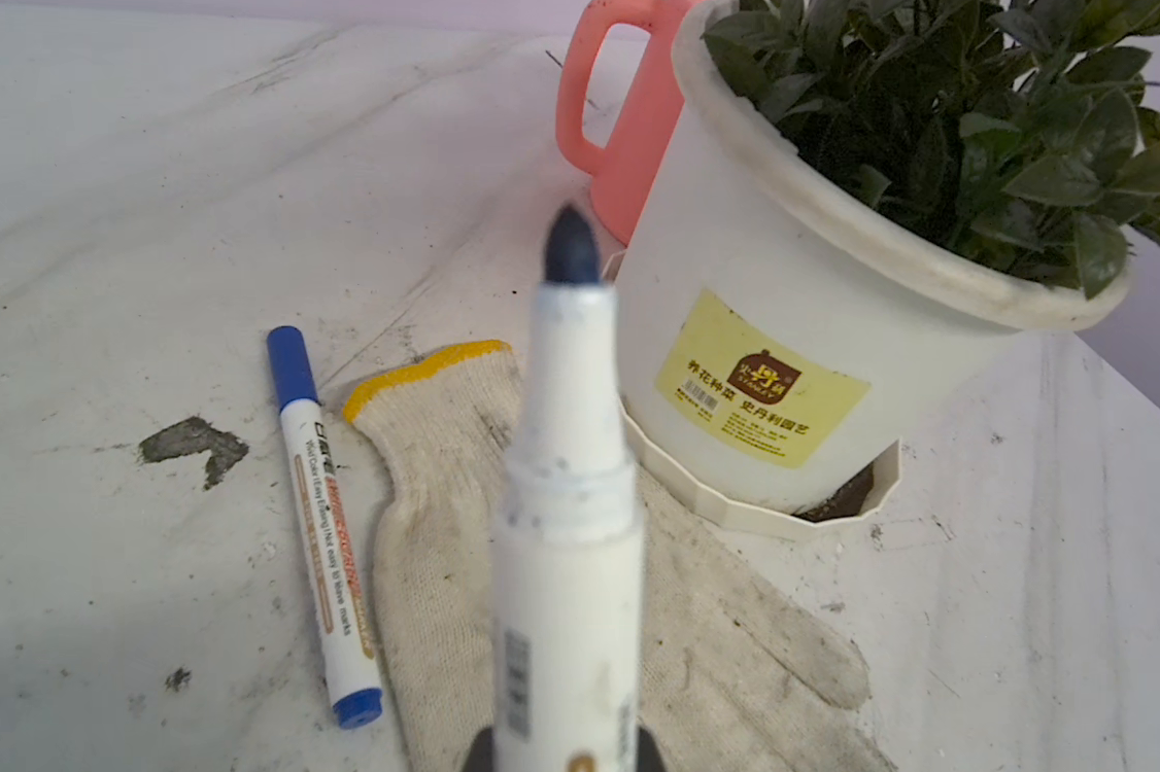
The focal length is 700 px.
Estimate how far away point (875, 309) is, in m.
0.198
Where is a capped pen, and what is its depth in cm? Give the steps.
Location: (325, 528)
Edge pixels: (276, 328), (363, 726)
Size in pixels = √((363 - 276)² + (726 - 328)²) = 407 px
Real size ≈ 13.8 cm
Distance = focal length × real size / size in pixels = 700 × 13.8 / 407 = 23.7 cm
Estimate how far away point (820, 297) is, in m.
0.206
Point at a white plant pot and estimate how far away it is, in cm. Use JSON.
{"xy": [808, 345], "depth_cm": 22.0}
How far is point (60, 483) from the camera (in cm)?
21.4
